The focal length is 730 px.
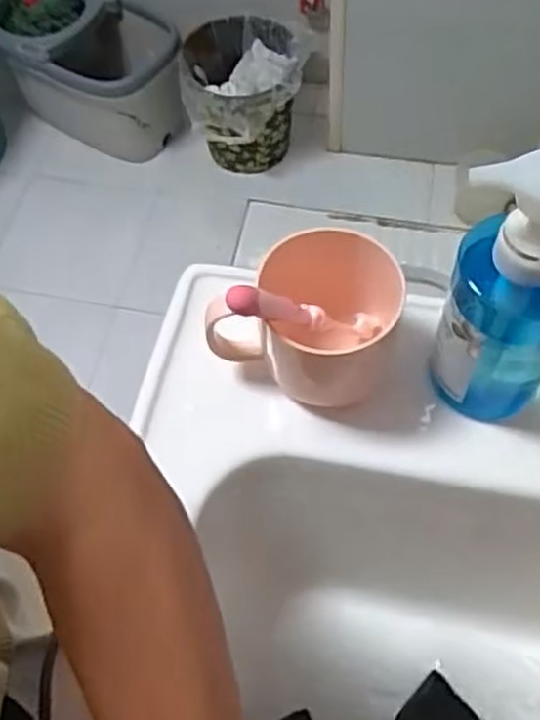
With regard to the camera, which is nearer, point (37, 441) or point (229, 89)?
point (37, 441)

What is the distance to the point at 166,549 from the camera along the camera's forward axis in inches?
11.87

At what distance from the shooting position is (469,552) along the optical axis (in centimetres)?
48.4

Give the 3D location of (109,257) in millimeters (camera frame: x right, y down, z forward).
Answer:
(-442, -285, 2029)

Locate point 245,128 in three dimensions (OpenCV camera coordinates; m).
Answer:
(-0.055, -0.514, 1.590)

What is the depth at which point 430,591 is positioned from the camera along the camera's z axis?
520 mm

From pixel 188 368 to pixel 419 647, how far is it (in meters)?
0.254

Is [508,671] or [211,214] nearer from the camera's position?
[508,671]

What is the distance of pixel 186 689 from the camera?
29.9 cm

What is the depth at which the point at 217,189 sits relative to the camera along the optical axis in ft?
6.090

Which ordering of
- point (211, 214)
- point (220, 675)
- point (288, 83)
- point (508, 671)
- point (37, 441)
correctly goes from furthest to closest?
point (211, 214) → point (288, 83) → point (508, 671) → point (220, 675) → point (37, 441)

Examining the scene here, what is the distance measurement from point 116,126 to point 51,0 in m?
0.356

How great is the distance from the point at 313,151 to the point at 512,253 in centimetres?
151.9

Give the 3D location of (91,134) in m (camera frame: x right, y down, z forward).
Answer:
(-0.453, -0.573, 1.836)

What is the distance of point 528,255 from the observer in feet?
1.124

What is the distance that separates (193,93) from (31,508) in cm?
145.2

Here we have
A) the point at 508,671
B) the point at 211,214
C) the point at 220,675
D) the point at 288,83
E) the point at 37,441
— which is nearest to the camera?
the point at 37,441

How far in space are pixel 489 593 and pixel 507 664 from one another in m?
0.055

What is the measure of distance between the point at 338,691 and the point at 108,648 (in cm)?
27.2

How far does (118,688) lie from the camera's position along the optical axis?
0.297 metres

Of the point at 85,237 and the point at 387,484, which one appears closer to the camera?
the point at 387,484

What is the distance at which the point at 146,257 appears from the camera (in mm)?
2006

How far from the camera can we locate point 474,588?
1.675 feet
